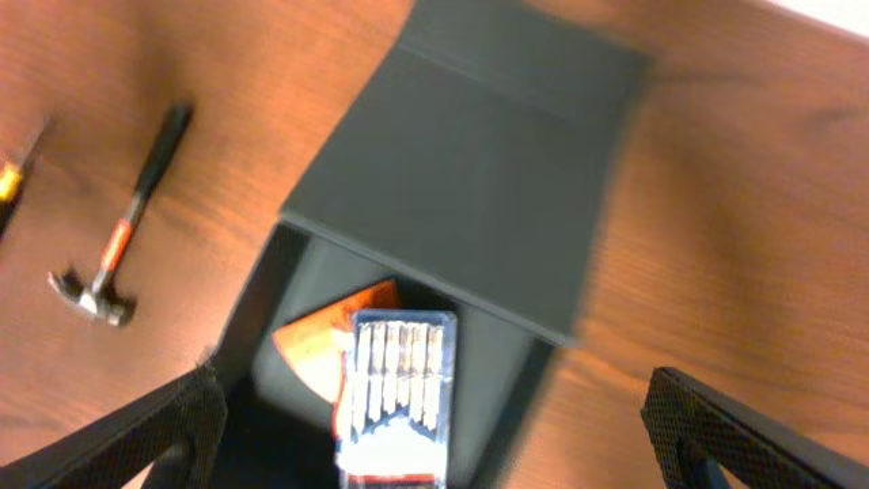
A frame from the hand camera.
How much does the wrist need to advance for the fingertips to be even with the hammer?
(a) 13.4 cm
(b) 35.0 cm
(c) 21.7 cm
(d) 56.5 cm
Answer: c
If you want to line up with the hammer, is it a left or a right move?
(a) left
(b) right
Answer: a
